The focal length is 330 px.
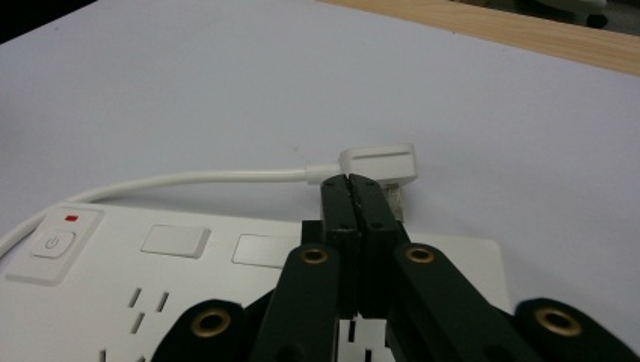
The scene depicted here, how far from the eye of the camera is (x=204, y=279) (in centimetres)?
13.3

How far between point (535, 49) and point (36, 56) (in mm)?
472

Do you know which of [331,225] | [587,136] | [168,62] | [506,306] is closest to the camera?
[331,225]

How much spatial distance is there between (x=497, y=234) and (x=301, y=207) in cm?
9.9

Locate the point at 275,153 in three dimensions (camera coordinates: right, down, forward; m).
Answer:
(-0.028, -0.017, 0.207)

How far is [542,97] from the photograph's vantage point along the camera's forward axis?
0.214 metres

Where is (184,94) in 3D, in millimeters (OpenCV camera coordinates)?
(-107, -69, 259)

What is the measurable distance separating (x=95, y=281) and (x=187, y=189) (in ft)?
0.235

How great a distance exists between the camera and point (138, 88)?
0.894 feet

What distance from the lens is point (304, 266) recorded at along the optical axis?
6.7 cm

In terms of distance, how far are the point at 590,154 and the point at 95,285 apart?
25.6 cm

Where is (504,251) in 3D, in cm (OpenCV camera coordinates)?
(8.7, 3.3, 15.3)

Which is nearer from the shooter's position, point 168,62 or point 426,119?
point 426,119

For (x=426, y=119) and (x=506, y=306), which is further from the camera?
(x=426, y=119)

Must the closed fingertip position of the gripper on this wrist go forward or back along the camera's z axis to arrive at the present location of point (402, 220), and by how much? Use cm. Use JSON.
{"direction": "forward", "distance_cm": 4.9}

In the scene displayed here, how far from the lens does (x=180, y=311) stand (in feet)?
0.414

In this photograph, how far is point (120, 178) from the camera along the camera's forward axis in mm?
208

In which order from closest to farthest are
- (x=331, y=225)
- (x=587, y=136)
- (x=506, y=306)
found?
(x=331, y=225)
(x=506, y=306)
(x=587, y=136)

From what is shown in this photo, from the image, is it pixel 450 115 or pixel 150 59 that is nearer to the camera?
pixel 450 115

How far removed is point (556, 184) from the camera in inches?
6.78

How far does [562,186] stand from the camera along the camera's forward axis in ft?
0.562

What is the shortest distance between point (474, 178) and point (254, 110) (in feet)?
0.498

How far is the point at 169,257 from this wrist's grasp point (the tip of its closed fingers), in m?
0.083

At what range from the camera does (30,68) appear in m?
0.314

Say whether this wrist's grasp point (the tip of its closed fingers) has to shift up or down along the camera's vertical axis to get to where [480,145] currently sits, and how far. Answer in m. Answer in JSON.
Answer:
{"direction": "up", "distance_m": 0.027}

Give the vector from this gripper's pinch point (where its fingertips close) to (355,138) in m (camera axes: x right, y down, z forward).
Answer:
(0.014, -0.034, 0.097)

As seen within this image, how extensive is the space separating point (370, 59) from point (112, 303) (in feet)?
0.762
